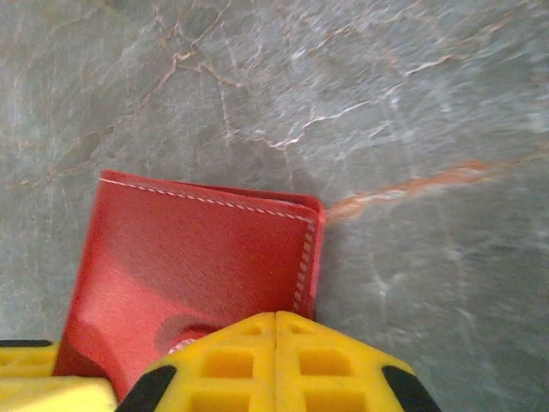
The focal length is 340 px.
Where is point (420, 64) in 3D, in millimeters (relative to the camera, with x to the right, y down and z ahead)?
(40, -39, 94)

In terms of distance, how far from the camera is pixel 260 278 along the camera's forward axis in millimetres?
100

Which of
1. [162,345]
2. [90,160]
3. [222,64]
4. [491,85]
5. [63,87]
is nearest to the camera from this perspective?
[491,85]

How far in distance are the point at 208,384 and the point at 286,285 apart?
0.043 metres

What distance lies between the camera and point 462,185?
0.281 ft

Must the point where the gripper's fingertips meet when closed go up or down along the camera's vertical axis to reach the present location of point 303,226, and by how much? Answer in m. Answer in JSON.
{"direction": "up", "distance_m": 0.028}

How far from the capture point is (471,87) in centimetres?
8.6

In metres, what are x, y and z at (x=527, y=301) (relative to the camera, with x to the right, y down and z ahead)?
(0.057, 0.023, 0.076)

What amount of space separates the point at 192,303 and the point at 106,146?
11.9 centimetres

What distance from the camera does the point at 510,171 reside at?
0.080 meters

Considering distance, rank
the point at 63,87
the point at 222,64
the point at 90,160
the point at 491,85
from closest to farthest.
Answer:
1. the point at 491,85
2. the point at 222,64
3. the point at 90,160
4. the point at 63,87

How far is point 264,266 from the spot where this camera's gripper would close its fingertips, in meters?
0.018

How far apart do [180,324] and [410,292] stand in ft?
0.225

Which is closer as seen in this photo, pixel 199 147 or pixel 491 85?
pixel 491 85

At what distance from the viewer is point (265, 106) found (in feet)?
0.403

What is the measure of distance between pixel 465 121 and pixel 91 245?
12.1 centimetres

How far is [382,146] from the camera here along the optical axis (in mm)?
98

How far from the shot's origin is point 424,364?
87mm

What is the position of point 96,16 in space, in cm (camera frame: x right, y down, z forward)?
(-10.9, -11.2, 19.9)

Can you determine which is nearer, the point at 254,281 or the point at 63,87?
the point at 254,281

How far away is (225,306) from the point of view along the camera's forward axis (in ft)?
0.333

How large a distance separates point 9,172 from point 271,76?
0.243 metres

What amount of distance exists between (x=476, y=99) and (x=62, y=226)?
218 millimetres

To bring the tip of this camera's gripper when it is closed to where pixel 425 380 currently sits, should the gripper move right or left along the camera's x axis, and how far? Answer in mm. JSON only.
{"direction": "right", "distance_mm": 38}

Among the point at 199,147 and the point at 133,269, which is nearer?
the point at 133,269

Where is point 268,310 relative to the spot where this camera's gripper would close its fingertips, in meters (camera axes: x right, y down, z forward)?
(-0.003, -0.004, 0.005)

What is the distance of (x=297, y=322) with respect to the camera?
0.272ft
